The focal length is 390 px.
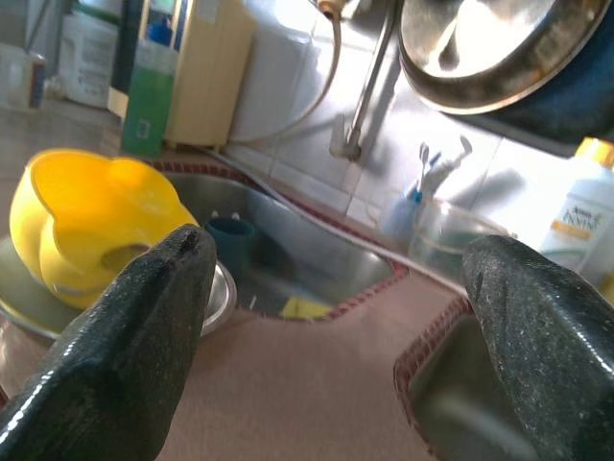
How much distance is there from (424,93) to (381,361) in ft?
1.420

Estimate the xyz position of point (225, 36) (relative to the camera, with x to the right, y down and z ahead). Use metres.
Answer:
(-0.153, -0.348, 0.711)

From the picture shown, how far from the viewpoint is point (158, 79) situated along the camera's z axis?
0.597m

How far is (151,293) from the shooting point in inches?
2.61

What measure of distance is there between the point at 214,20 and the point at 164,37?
12.0cm

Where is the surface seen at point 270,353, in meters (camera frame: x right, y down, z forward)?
(-0.027, 0.091, 0.272)

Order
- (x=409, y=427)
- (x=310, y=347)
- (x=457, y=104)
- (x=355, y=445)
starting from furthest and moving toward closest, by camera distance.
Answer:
1. (x=457, y=104)
2. (x=310, y=347)
3. (x=409, y=427)
4. (x=355, y=445)

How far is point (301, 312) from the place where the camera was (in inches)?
23.59

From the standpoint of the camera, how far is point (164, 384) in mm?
70

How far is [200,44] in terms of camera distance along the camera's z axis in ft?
2.198

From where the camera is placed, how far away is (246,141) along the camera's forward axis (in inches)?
32.42

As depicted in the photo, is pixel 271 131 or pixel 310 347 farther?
pixel 271 131

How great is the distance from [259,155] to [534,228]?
1.748 feet

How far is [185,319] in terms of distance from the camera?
3.13 inches

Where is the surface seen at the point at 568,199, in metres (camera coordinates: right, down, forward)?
(0.298, -0.029, 0.442)

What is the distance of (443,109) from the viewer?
0.576 m

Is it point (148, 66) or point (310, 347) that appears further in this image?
point (148, 66)

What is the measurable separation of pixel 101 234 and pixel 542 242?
0.464 meters

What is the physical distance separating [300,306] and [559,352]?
22.09 inches

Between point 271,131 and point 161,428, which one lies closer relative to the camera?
point 161,428

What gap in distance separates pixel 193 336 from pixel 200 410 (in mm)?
148

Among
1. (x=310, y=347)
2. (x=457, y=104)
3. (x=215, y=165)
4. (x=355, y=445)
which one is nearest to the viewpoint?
(x=355, y=445)

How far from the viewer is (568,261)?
460 millimetres
